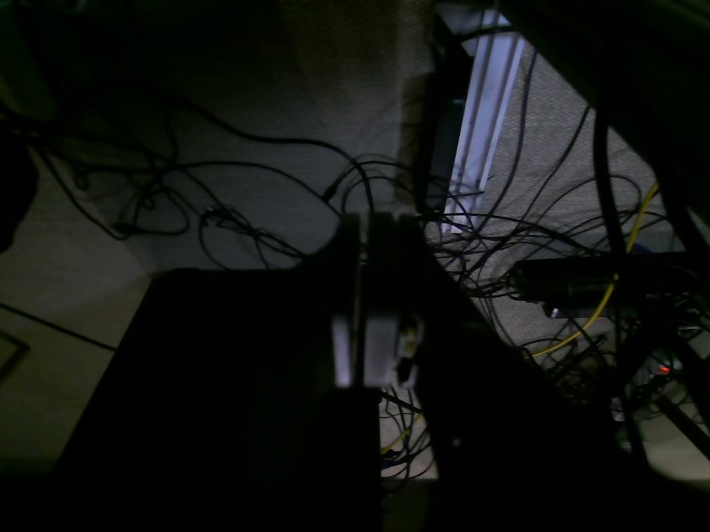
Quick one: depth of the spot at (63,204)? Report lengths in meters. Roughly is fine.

Approximately 0.79m.

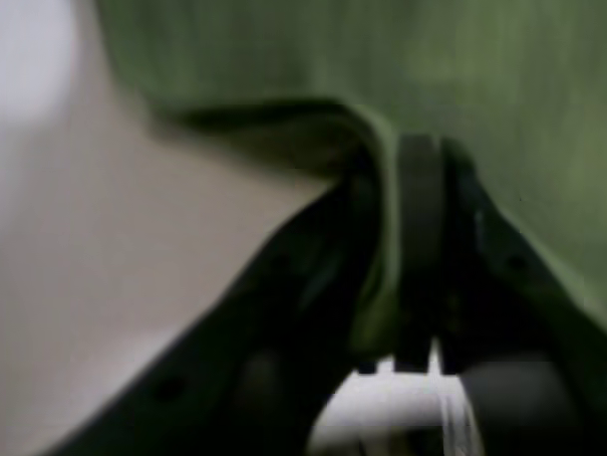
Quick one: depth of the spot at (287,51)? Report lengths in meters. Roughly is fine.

Approximately 0.13m.

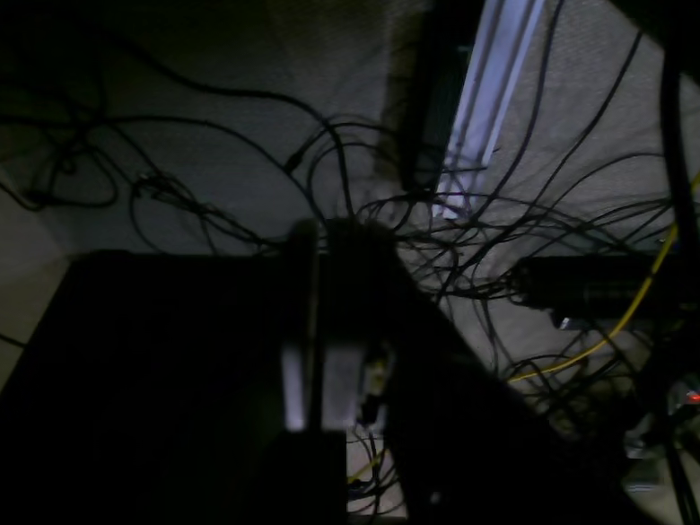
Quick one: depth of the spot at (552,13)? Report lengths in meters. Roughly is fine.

Approximately 0.59m.

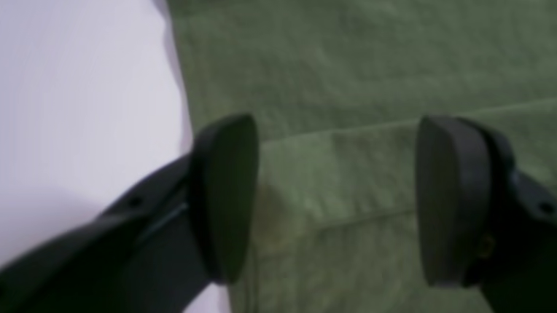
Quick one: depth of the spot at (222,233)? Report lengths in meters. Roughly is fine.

Approximately 0.10m.

